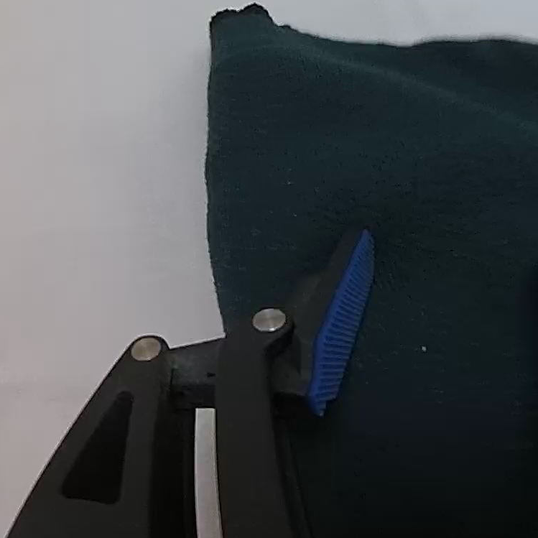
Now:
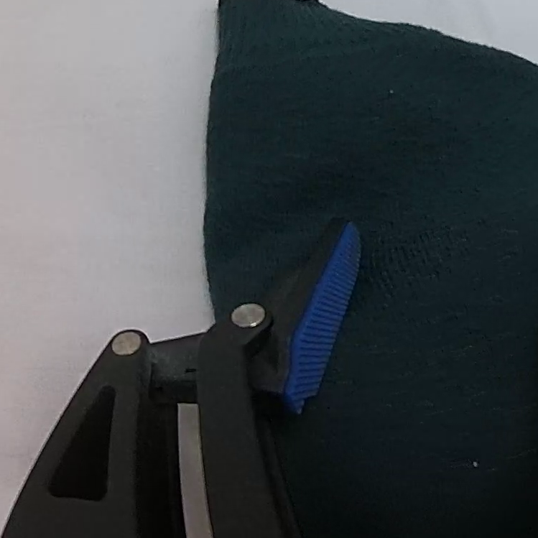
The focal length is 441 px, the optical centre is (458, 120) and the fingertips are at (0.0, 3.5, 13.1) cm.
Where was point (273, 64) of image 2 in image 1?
[264, 82]
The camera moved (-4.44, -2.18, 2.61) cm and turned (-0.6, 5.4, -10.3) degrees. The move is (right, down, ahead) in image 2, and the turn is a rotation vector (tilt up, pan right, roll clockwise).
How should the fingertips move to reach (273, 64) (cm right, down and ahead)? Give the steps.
Same point in image 1: (264, 82)
Lens distortion: too large to triangulate
Estimated depth ~ 14.4 cm
Right of the camera ~ -6.5 cm
Down from the camera ~ -2.0 cm
Offset = (right, down, depth) - fingertips = (-6.5, -2.0, 14.4) - (0.0, 3.5, 13.1) = (-6.5, -5.5, 1.3) cm
Is that point where the fingertips would close? no
